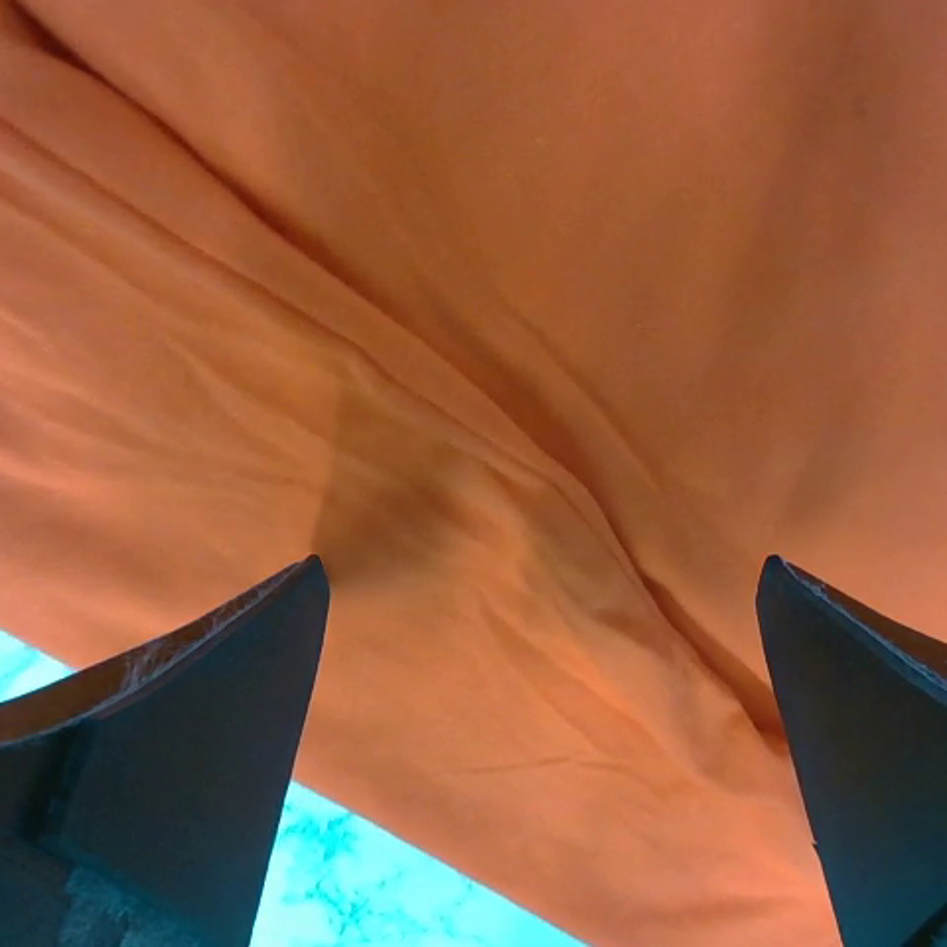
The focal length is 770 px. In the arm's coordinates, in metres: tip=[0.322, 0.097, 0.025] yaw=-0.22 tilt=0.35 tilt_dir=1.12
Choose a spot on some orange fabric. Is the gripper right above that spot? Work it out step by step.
Orange fabric: at (541, 314)
Going straight down, the gripper lands at: (532, 536)
Error right in the image ≈ 0.002 m
Error up in the image ≈ 0.049 m
Image right, in the arm's axes = (cos(yaw), sin(yaw)) = (cos(-0.22), sin(-0.22)) = (0.976, -0.218)
Image up, in the arm's axes = (-sin(yaw), cos(yaw)) = (0.218, 0.976)
Move = error right × image right + error up × image up = 0.002 × (0.976, -0.218) + 0.049 × (0.218, 0.976) = (0.013, 0.047) m
New position = tip + move = (0.322, 0.097) + (0.013, 0.047) = (0.335, 0.144) m
Distance to move = √(0.013² + 0.047²) = 0.049 m
Lined up (within 0.02 m)? 0.049 ≥ 0.02, so no
